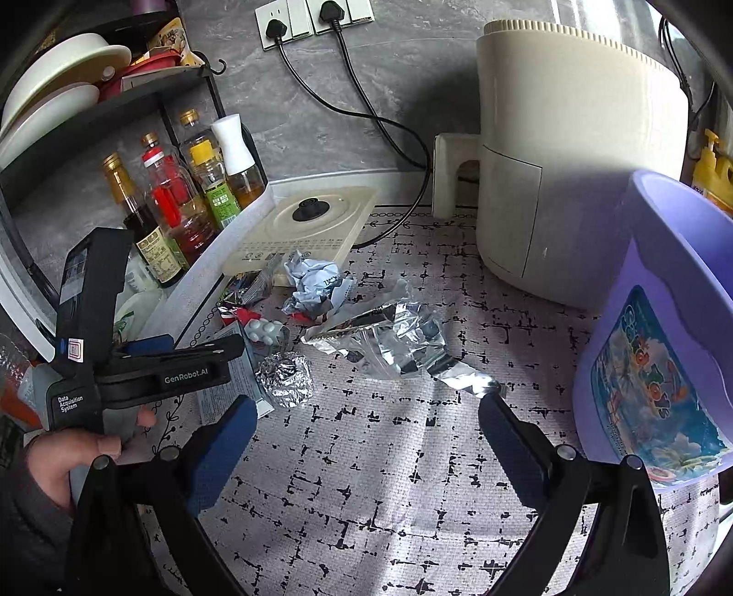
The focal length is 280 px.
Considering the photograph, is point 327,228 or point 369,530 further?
point 327,228

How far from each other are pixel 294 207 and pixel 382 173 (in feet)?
0.491

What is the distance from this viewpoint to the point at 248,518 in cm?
15.5

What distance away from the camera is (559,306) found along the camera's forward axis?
23.4cm

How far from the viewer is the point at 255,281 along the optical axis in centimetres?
26.6

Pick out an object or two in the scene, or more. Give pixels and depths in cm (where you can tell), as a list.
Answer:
- dish rack (114, 102)
- purple bucket (664, 330)
- cream air fryer (577, 160): 13.2 cm
- foil ball (286, 380): 19.3 cm
- larger foil wrapper (394, 344): 18.2 cm

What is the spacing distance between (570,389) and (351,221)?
308 millimetres

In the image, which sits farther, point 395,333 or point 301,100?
point 301,100

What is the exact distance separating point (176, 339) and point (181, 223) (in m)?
0.168

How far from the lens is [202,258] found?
0.351 m

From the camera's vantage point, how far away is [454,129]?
0.325 metres

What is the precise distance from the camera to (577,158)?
0.431 ft

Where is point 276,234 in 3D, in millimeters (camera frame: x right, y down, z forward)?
(-125, -111, 363)

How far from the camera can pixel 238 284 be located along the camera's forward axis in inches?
11.47

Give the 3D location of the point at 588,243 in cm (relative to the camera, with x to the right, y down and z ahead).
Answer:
(17.9, -5.8, 16.9)

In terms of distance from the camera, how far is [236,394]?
20.3 centimetres

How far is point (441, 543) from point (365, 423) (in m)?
0.106

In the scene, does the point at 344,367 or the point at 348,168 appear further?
the point at 348,168
